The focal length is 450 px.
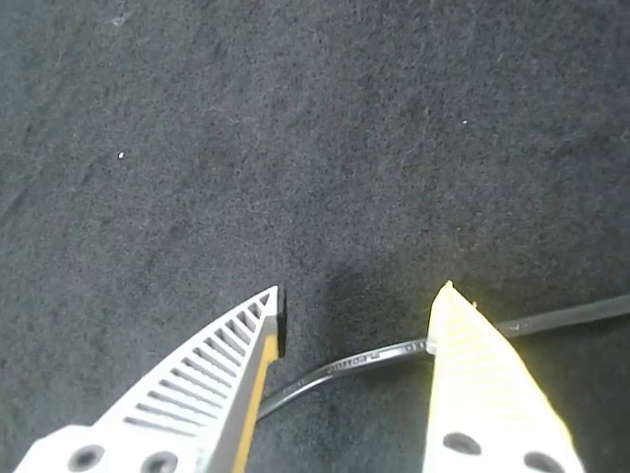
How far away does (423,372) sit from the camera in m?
0.131

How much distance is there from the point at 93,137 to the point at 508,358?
154 millimetres

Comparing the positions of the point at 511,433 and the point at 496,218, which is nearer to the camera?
the point at 511,433

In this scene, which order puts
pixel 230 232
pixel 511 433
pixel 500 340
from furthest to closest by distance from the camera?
pixel 230 232, pixel 500 340, pixel 511 433

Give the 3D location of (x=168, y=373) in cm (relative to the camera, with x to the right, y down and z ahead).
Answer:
(-2.8, 2.9, 9.2)

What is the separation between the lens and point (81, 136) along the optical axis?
16.9cm

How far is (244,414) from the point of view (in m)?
0.092

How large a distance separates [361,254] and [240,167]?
0.050 meters

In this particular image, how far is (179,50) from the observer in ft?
0.528

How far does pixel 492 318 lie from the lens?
12.8 centimetres

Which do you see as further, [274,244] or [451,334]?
[274,244]

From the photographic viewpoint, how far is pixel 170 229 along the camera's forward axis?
156mm

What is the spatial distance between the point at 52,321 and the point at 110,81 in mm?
91

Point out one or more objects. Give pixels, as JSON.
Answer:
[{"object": "thin black cable", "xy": [345, 368]}]

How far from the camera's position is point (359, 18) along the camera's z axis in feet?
0.476

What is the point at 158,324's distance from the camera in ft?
0.504

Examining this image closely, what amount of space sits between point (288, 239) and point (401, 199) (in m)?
0.038

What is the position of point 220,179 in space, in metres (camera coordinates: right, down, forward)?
(-0.029, -0.018, 0.153)
